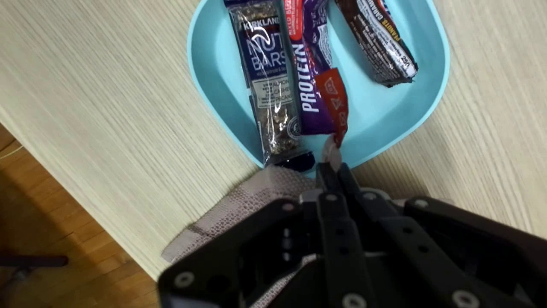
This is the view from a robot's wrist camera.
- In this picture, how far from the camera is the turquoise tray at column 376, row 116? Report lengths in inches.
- From the viewpoint of this photo, the turquoise tray at column 376, row 116 is 11.6 in away.
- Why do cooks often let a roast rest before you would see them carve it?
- So it keeps its juices.
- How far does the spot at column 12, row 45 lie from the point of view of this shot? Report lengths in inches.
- The image puts the spot at column 12, row 45 at a depth of 11.9 in.
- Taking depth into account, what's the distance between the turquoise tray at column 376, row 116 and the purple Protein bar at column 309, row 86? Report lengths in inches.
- The turquoise tray at column 376, row 116 and the purple Protein bar at column 309, row 86 sit about 3.1 in from each other.
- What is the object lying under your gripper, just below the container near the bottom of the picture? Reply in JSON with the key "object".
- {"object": "cloth"}
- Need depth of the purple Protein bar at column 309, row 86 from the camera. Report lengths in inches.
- In camera coordinates, the purple Protein bar at column 309, row 86 has a depth of 10.2 in.
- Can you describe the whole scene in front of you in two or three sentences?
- A light blue tray holding several wrapped snack bars sits on a pale wood-grain table. My black gripper reaches in from the bottom, over a crumpled greyish-pink cloth. A brown wooden floor shows in the lower left corner.
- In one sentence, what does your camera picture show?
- It shows my black gripper beside a light blue tray of wrapped snack bars on a light wooden table, with a cloth underneath the gripper.
